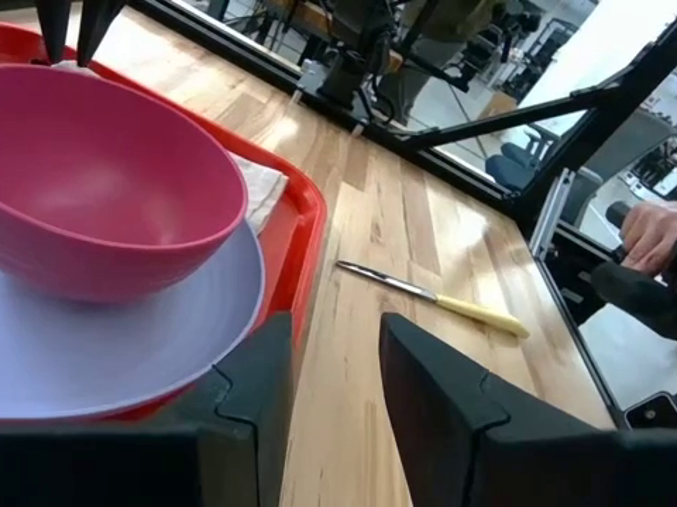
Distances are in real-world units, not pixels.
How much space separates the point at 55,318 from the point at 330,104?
579mm

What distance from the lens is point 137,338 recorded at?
0.249 meters

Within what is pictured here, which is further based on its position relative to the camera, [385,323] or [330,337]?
[330,337]

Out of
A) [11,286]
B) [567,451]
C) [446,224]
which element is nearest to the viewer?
[567,451]

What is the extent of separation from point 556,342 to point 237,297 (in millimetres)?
400

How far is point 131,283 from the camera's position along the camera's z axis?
0.680ft

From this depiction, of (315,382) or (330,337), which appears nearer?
(315,382)

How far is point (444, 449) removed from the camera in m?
0.071

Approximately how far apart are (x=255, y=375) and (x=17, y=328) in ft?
0.685

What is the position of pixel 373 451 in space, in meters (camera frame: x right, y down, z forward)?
(0.021, 0.123, 0.285)

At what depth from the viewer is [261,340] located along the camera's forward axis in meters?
0.087

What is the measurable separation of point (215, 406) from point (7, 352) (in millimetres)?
204

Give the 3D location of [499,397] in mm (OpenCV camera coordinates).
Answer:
(23, 21, 68)

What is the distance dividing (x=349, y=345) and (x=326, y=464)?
4.08 inches

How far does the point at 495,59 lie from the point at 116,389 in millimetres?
1900

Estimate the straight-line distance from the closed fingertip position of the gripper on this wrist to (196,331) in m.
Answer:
0.180

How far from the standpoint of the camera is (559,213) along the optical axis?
76.3 centimetres

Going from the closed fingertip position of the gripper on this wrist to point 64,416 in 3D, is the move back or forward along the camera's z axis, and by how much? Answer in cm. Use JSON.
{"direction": "forward", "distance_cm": 7.2}

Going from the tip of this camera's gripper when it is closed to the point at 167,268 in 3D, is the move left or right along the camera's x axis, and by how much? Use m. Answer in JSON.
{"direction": "left", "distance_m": 0.083}

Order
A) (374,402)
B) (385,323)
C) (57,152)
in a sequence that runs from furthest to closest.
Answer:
(374,402) > (57,152) > (385,323)

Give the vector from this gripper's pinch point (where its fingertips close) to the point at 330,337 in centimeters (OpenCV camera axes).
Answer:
(-0.7, 4.3, 23.6)

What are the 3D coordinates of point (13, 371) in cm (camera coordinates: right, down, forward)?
(-15.3, 5.6, 20.1)

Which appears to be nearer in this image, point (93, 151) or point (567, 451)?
point (567, 451)

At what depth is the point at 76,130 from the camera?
272mm

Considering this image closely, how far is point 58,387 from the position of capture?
0.676 feet

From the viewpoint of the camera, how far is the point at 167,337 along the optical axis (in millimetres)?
257

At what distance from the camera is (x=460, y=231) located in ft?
2.128
